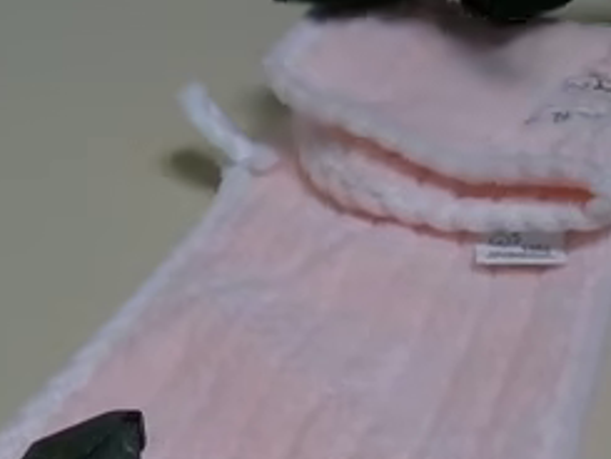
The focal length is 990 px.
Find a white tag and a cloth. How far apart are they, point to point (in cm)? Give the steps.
White tag: pixel (507, 248), depth ≈ 28.6 cm
Cloth: pixel (362, 397), depth ≈ 23.5 cm
Gap across the image ≈ 6.0 cm
Depth gap = 28.6 − 23.5 = 5.1 cm
Straight-line distance = √(gap across the image² + depth gap²) = √(6.0² + 5.1²) = 7.9 cm
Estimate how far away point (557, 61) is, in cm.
34.8
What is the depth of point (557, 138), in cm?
30.5
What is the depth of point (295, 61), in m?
0.32
